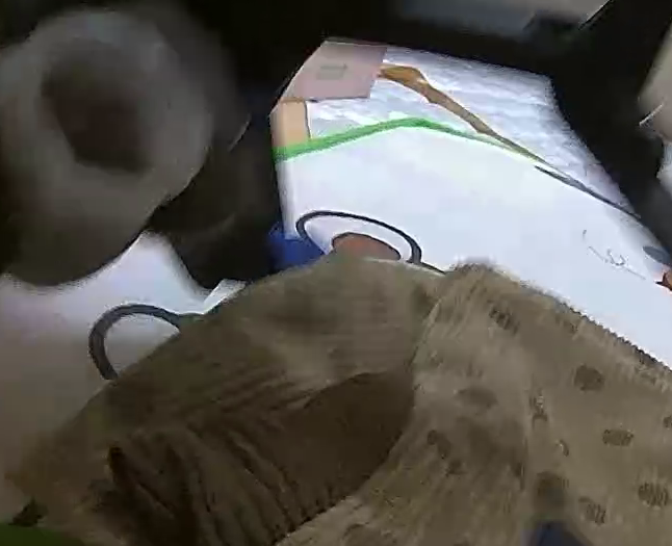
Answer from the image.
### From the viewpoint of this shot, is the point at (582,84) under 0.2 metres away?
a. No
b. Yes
b

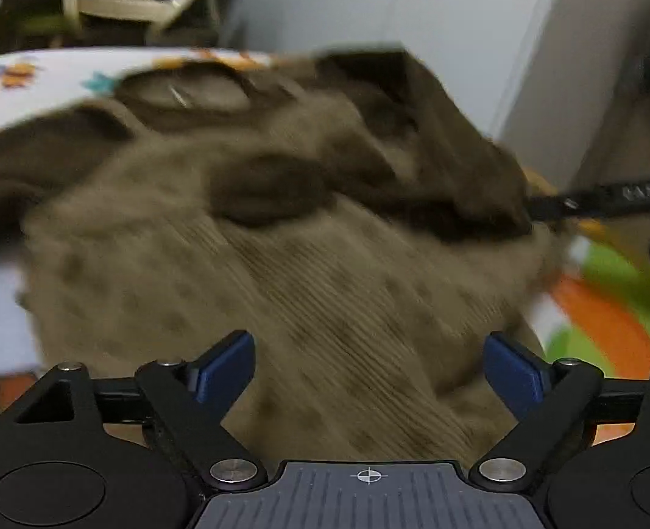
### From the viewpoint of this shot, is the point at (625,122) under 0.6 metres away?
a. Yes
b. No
b

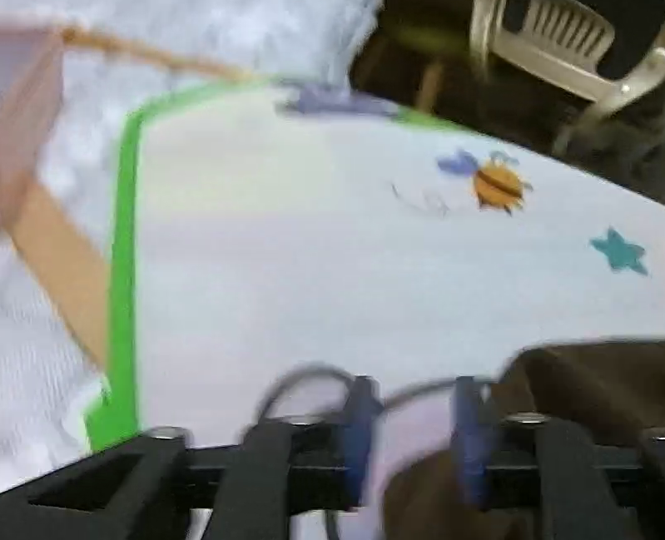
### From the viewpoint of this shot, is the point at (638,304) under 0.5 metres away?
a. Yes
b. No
a

